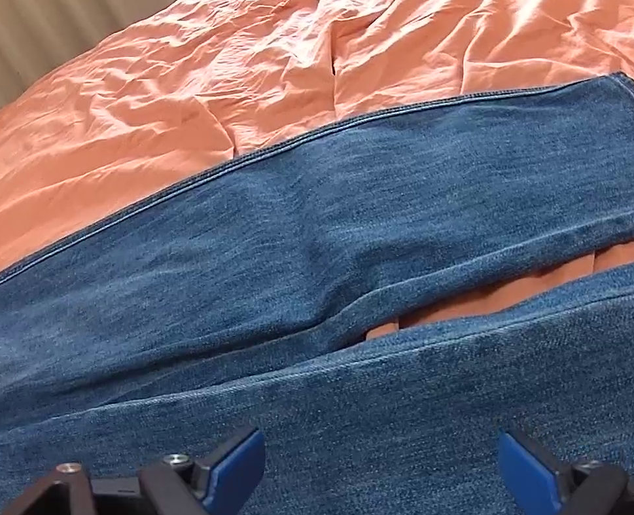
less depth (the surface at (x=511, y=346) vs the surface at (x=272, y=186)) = The surface at (x=511, y=346)
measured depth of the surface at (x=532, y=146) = 0.324 metres
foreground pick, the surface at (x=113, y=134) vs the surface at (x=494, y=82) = The surface at (x=494, y=82)
